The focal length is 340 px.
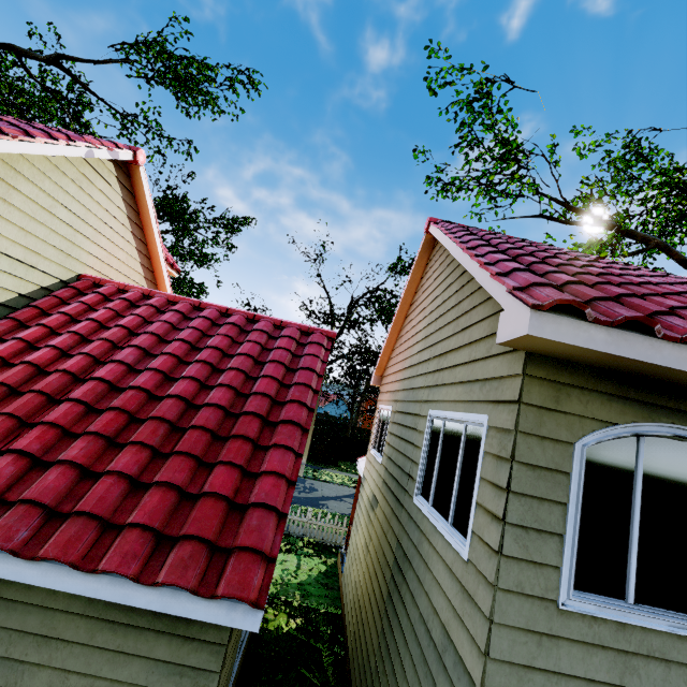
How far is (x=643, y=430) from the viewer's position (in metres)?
3.02

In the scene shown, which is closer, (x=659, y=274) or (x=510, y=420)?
(x=510, y=420)

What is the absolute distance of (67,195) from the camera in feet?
20.5

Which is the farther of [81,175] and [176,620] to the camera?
[81,175]

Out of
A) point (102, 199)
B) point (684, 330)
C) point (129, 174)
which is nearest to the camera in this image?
point (684, 330)

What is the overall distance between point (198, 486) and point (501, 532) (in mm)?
3182

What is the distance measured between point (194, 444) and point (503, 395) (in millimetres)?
3619

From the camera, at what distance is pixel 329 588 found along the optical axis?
10.0m

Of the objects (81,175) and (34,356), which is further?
(81,175)

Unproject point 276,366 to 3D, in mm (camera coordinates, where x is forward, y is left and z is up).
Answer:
(5824, 1138, -391)

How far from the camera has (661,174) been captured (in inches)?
672

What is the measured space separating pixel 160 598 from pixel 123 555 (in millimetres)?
518

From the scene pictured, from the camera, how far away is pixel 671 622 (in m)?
2.78

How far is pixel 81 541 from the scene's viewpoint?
3238mm

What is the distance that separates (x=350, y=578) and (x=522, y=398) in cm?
808

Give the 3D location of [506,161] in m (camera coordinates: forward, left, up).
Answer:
(15.61, -7.39, 8.27)

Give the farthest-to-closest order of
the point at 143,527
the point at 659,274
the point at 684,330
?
1. the point at 659,274
2. the point at 143,527
3. the point at 684,330

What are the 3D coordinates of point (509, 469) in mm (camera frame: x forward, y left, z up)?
(2932, -1415, -1076)

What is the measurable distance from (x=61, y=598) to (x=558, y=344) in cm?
533

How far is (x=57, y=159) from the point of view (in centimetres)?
590

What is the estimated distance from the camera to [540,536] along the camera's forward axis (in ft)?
9.32

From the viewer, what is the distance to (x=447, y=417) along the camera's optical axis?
4.65 metres

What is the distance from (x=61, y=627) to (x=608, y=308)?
235 inches
